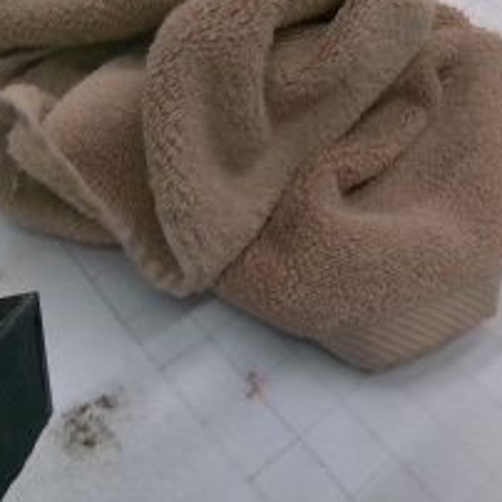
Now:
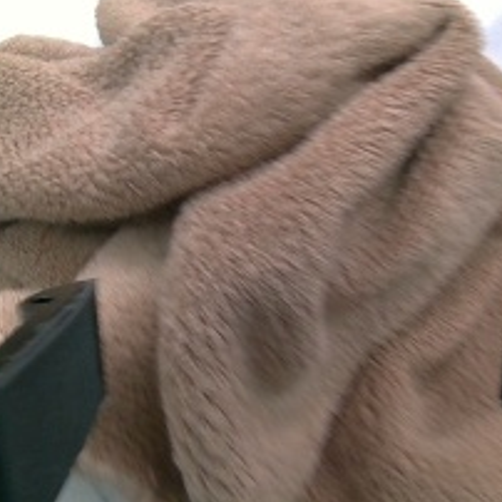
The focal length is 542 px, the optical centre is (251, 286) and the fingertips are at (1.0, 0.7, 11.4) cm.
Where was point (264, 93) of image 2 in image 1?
out of view
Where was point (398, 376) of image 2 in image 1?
[324, 172]
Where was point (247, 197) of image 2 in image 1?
out of view
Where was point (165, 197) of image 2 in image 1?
[154, 9]
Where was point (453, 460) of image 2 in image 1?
[361, 221]
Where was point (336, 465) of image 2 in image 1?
[274, 236]
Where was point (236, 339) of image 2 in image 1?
[198, 90]
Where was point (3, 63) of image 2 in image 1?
out of view
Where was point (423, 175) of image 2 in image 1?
[346, 11]
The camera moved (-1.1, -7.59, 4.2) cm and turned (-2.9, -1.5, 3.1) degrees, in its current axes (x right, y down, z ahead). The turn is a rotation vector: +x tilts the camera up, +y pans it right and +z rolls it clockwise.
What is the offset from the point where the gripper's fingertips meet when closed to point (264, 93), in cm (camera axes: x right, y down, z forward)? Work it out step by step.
In image 1: out of view, so can't triangulate
Depth ≈ 13.6 cm
Right of the camera = (x - centre x) * depth / focal length = (264 - 251) * 13.6 / 542 = 0.3 cm
Down from the camera = (y - centre y) * depth / focal length = (93 - 286) * 13.6 / 542 = -4.8 cm
Offset = (right, down, depth) - fingertips = (0.3, -4.8, 13.6) - (1.0, 0.7, 11.4) = (-0.7, -5.5, 2.2) cm
Between the fingers? no
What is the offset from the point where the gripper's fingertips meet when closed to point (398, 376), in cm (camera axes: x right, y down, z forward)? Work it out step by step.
In image 1: (324, 172)
Lens distortion: small
With the camera's turn undone = (324, 172) rotated by (2.9, 1.5, -3.1) degrees = (332, 138)
Shift in y = 138 - 376 = -238 px
Pixels from centre = 138 - 286 = -148 px
Depth = (focal length * move down - pixels from centre * move ahead) / shift = (542 * (-7.59) - (-148) * 4.2) / (-238) = (-4113.78 - (-621.6)) / (-238) = -3492.18 / (-238) = 14.7 cm
Right of the camera = (x - centre x) * depth / focal length = (398 - 251) * 14.7 / 542 = 4.0 cm
Down from the camera = (y - centre y) * depth / focal length = (376 - 286) * 14.7 / 542 = 2.4 cm
Offset = (right, down, depth) - fingertips = (4.0, 2.4, 14.7) - (1.0, 0.7, 11.4) = (3.0, 1.7, 3.3) cm
Between the fingers? no
